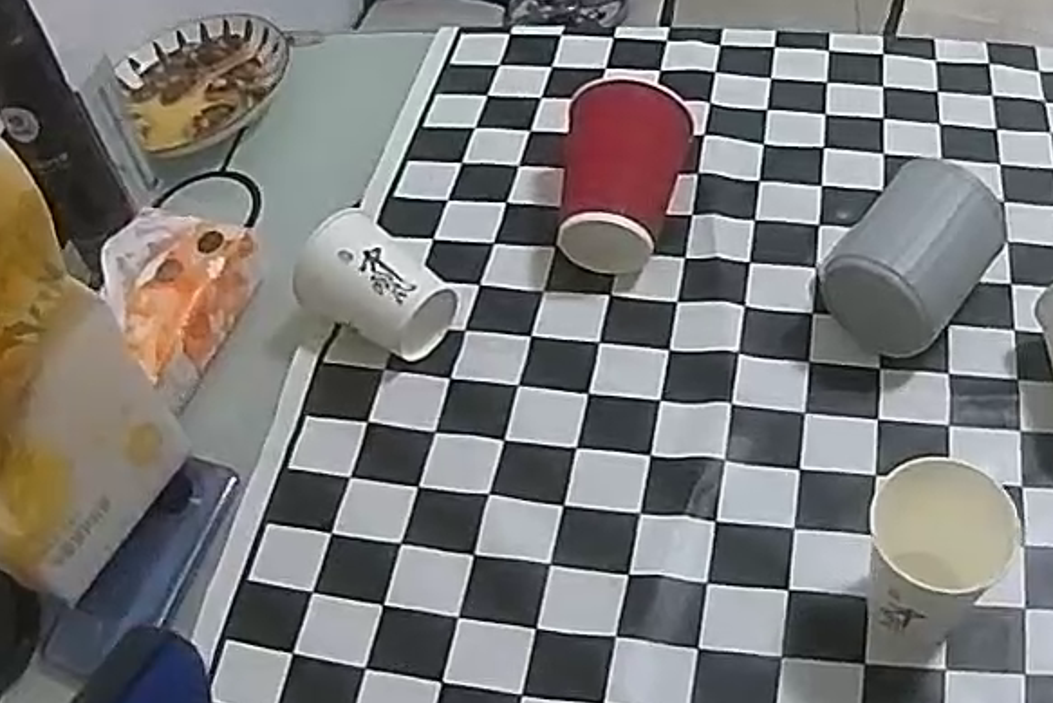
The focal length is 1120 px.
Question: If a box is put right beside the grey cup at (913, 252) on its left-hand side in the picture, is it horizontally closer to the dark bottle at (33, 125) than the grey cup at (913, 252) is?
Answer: Yes

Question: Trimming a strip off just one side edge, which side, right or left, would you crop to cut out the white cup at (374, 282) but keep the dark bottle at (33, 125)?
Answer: Right

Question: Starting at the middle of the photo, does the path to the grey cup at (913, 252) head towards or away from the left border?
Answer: Away from

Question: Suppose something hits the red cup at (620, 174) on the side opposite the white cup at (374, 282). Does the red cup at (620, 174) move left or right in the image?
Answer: Left

